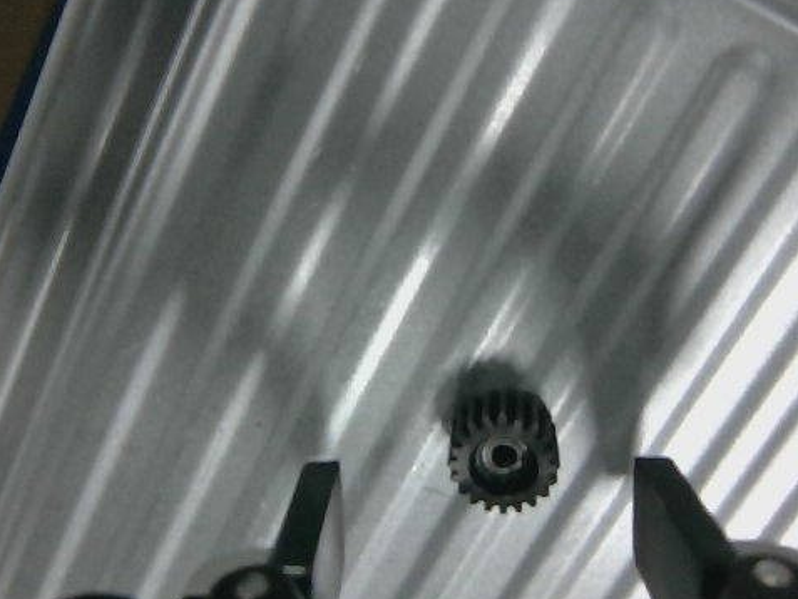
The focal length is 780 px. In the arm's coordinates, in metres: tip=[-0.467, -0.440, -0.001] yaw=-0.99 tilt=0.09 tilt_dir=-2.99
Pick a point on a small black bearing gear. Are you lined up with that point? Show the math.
Small black bearing gear: at (504, 454)
Going straight down, the gripper lands at: (485, 499)
Gap right in the picture ~ 0.004 m
Gap up in the picture ~ 0.013 m
Picture right, in the arm's axes = (cos(yaw), sin(yaw)) = (cos(-0.99), sin(-0.99)) = (0.549, -0.836)
Picture up, in the arm's axes = (-sin(yaw), cos(yaw)) = (0.836, 0.549)
Move = gap right * picture right + gap up * picture up = 0.004 * (0.549, -0.836) + 0.013 * (0.836, 0.549) = (0.013, 0.004) m
Goal = tip + move = (-0.467, -0.440) + (0.013, 0.004) = (-0.454, -0.436) m
Length of the move = sqrt(0.013**2 + 0.004**2) = 0.014 m
Lined up (within 0.02 m)? 0.014 < 0.02, so yes
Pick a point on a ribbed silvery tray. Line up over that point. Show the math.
Ribbed silvery tray: at (392, 119)
Going straight down, the gripper lands at: (485, 499)
Gap right in the picture ~ -0.017 m
Gap up in the picture ~ 0.078 m
Picture right, in the arm's axes = (cos(yaw), sin(yaw)) = (cos(-0.99), sin(-0.99)) = (0.549, -0.836)
Picture up, in the arm's axes = (-sin(yaw), cos(yaw)) = (0.836, 0.549)
Move = gap right * picture right + gap up * picture up = -0.017 * (0.549, -0.836) + 0.078 * (0.836, 0.549) = (0.056, 0.057) m
Goal = tip + move = (-0.467, -0.440) + (0.056, 0.057) = (-0.411, -0.383) m
Length of the move = sqrt(0.056**2 + 0.057**2) = 0.080 m
Lined up already (within 0.02 m)? 0.080 >= 0.02, so no
